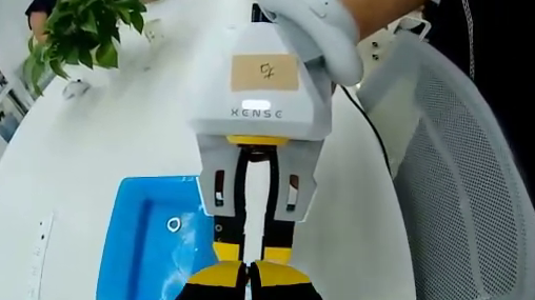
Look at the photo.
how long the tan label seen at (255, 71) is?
25mm.
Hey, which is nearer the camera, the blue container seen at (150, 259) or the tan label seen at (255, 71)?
The tan label.
